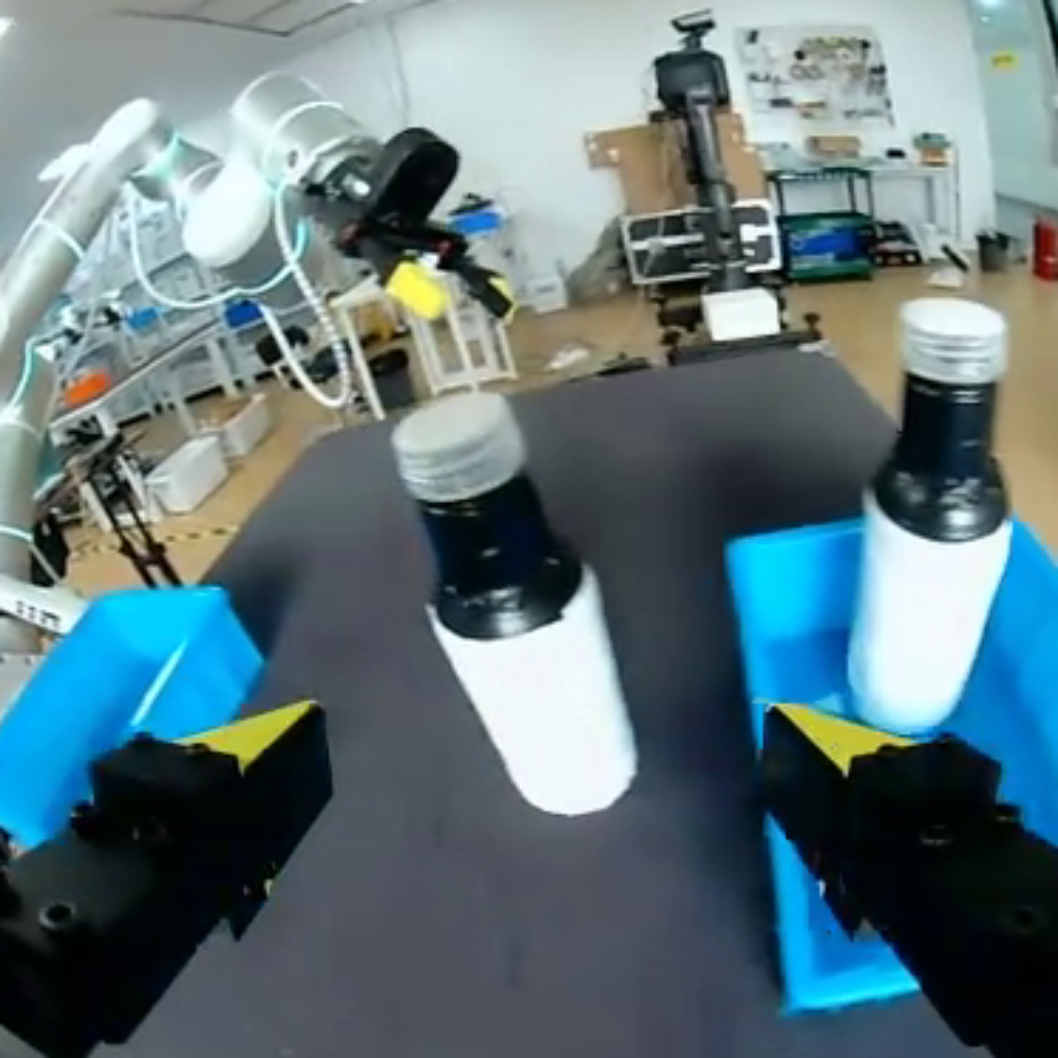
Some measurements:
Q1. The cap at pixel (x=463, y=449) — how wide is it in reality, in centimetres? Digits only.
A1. 3.8

